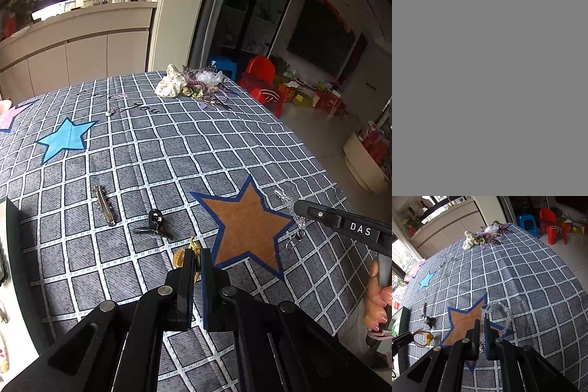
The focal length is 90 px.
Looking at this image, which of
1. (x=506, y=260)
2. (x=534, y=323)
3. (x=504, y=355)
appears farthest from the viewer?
(x=506, y=260)

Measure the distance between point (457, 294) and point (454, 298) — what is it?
1.3 centimetres

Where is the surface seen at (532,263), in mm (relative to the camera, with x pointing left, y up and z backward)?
(-111, 81, -216)

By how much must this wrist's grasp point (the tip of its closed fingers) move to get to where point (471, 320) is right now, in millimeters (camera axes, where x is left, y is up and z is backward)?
(26, -10, -51)

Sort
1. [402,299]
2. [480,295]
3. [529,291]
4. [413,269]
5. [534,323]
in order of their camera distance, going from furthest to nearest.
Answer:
[413,269], [402,299], [480,295], [529,291], [534,323]

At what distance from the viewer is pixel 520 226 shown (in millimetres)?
1071

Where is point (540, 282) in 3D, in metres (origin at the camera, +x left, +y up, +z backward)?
(-0.110, 0.025, -0.179)

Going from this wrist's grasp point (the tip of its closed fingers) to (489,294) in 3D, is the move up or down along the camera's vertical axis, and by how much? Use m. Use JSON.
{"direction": "up", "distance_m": 0.043}

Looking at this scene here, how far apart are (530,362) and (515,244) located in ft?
1.08

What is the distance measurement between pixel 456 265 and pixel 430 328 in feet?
0.77

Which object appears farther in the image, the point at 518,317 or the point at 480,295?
the point at 480,295

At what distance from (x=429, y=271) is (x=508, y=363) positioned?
494 mm

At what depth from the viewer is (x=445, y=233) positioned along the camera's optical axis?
3.390 ft

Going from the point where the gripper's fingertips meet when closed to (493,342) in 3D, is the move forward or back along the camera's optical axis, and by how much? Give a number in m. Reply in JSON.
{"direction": "back", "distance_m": 0.046}

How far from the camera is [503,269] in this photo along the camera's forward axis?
229 millimetres

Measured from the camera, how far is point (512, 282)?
0.20 meters

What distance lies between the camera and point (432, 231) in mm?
937

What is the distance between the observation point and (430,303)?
24.8cm

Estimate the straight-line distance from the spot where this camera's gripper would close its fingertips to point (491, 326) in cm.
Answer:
4.0

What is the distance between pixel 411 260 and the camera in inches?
43.28

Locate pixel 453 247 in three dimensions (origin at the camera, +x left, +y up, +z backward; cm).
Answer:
(20.1, 26.9, -44.7)

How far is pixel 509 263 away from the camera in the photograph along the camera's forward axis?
23.3 centimetres

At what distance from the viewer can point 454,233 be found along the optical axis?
42.34 inches

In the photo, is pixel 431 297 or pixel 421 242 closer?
pixel 431 297

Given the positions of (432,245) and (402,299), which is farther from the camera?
(432,245)

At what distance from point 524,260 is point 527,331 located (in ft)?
0.59

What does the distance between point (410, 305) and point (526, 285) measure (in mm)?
438
